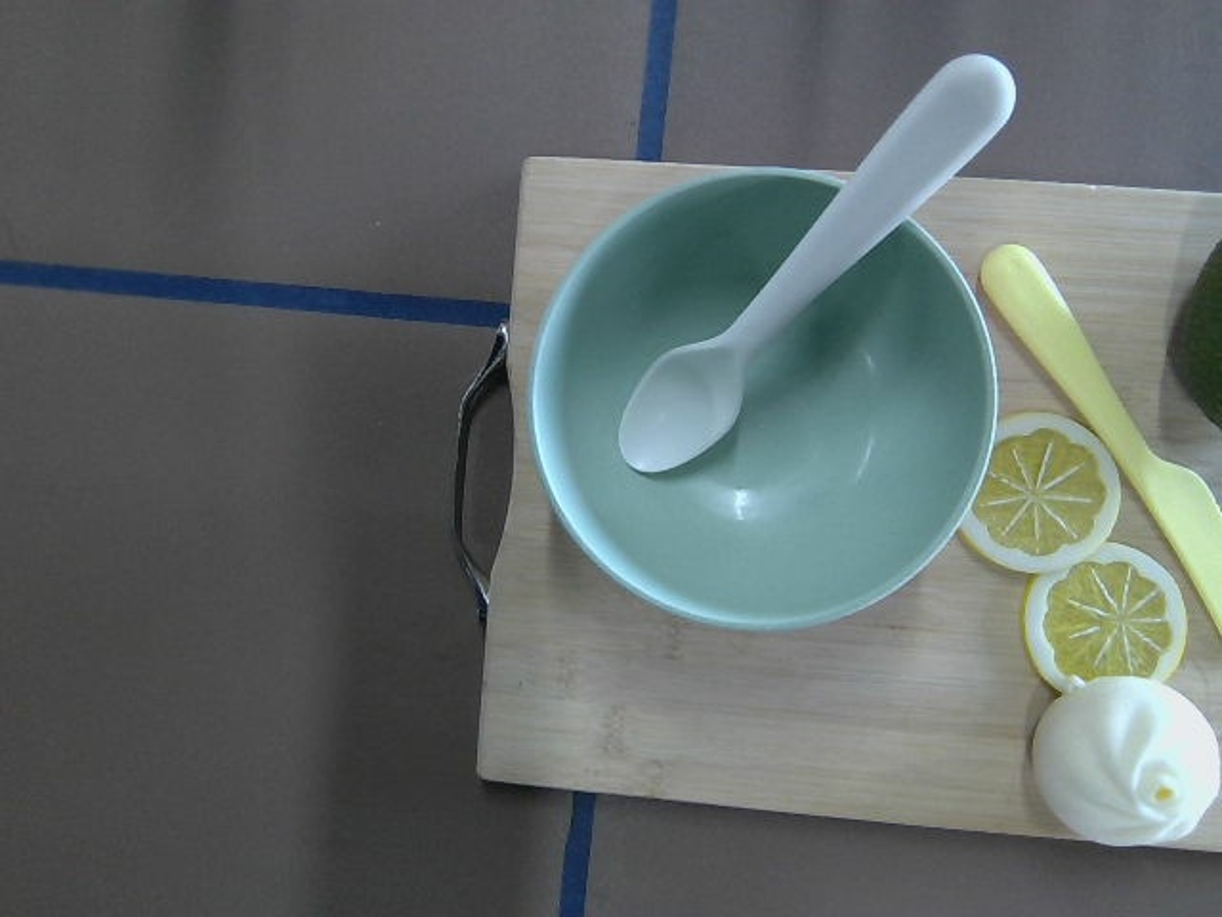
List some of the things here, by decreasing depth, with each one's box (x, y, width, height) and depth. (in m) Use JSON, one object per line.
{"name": "wooden cutting board", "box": [477, 159, 745, 678], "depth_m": 0.328}
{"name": "lemon slice", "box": [960, 413, 161, 160], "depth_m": 0.324}
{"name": "lemon slice", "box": [1023, 543, 165, 149], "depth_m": 0.323}
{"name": "yellow plastic knife", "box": [980, 245, 242, 387], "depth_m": 0.321}
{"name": "light green bowl", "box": [529, 170, 468, 460], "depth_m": 0.298}
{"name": "white spoon", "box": [619, 53, 397, 419], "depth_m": 0.297}
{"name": "white cream swirl", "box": [1033, 676, 187, 170], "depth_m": 0.295}

